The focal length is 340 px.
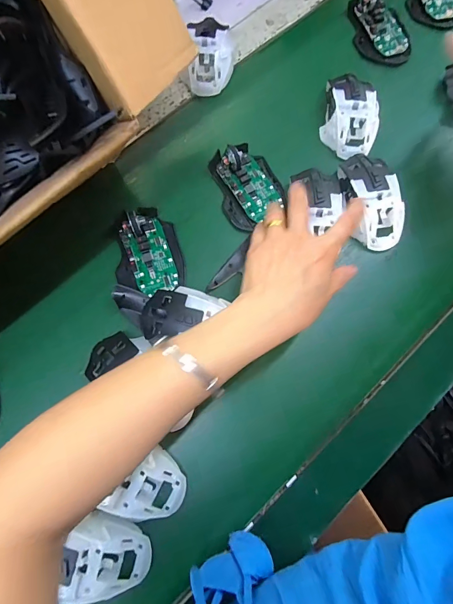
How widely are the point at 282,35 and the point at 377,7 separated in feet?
0.427

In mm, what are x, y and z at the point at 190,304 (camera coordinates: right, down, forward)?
(-36, 2, 340)

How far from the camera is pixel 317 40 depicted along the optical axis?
472 millimetres

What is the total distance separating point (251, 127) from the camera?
43.6 cm

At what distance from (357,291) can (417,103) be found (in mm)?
276

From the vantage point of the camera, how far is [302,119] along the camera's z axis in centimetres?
43.5

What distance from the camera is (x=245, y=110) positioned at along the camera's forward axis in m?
0.441

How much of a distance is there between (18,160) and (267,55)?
36.9cm

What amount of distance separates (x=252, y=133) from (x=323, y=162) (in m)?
0.097

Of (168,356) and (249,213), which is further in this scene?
(249,213)

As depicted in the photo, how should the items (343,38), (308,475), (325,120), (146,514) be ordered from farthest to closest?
(343,38), (325,120), (308,475), (146,514)

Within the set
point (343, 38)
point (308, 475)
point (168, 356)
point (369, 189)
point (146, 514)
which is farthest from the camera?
point (343, 38)

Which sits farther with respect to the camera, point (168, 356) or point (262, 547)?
point (262, 547)

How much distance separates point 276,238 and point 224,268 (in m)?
0.093

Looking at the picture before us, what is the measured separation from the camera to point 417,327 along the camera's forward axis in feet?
1.267

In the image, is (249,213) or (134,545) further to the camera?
(249,213)

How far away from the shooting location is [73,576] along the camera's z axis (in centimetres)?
28.1

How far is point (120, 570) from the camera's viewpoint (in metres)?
0.301

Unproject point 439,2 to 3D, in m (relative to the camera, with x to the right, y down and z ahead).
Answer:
(0.296, -0.416, 0.475)

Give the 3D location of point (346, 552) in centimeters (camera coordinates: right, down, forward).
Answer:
(9.1, 19.1, 26.0)

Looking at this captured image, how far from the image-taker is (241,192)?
394 millimetres

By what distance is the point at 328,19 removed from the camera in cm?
47.9

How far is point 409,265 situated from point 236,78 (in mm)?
325
